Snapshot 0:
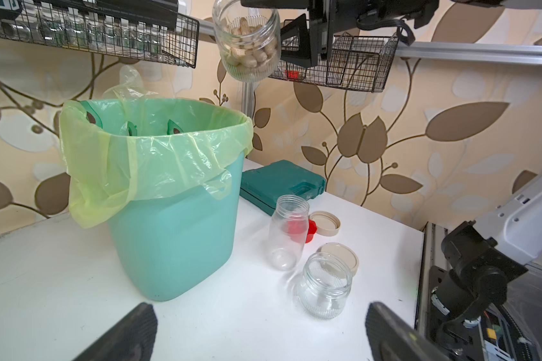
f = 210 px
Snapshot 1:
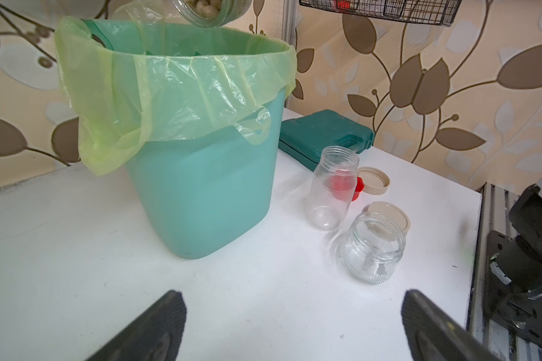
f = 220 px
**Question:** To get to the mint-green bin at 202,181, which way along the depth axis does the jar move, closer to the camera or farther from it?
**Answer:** closer

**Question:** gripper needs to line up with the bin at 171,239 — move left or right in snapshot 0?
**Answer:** left

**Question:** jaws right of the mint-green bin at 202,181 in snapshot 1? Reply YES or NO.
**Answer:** YES

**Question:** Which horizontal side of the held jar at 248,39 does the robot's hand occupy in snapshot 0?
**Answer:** right

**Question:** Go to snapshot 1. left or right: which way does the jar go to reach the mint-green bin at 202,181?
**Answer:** left

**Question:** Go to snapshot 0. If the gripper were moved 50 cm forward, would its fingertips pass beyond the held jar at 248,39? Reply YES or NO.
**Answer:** YES

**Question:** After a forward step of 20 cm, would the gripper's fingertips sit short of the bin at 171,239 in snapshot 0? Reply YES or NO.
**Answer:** NO

